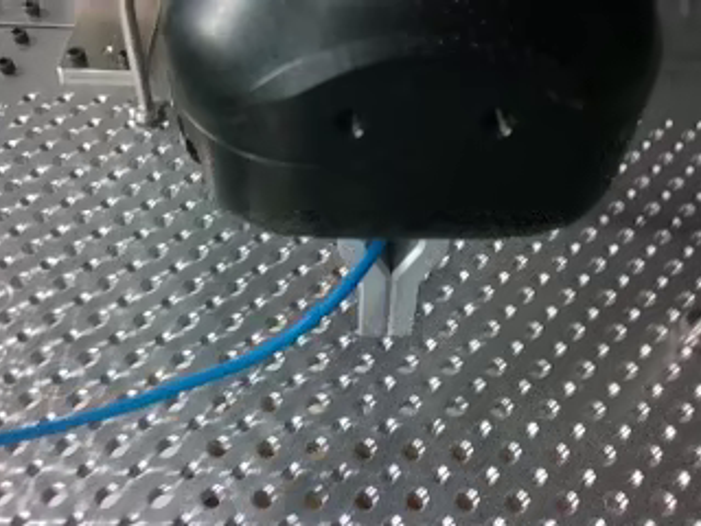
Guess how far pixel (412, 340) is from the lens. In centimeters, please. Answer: 30.1 centimeters
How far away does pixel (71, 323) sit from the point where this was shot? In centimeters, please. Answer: 29.7 centimeters
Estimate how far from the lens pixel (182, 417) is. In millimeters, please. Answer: 272 millimeters
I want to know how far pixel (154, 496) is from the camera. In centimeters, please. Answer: 25.1 centimeters
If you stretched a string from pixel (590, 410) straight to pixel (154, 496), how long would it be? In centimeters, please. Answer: 18.4 centimeters
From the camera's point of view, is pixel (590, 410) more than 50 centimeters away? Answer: no
